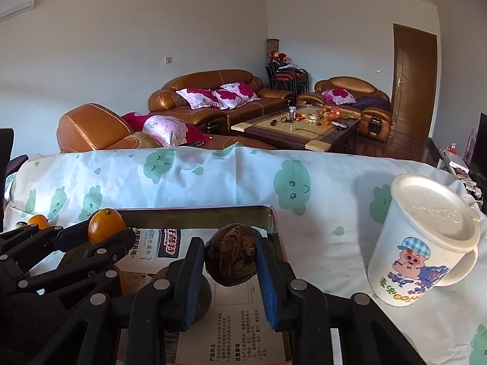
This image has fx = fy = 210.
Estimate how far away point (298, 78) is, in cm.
341.7
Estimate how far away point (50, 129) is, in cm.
160.5
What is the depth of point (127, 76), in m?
2.090
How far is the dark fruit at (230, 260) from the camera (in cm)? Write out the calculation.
Real span ≈ 3.6 cm
Opposite edges: (227, 286), (235, 223)
Apparent span = √((235 - 227)² + (286 - 223)²) = 64 px
Depth = focal length · real span / apparent span = 210 · 3.6 / 64 = 11.8 cm
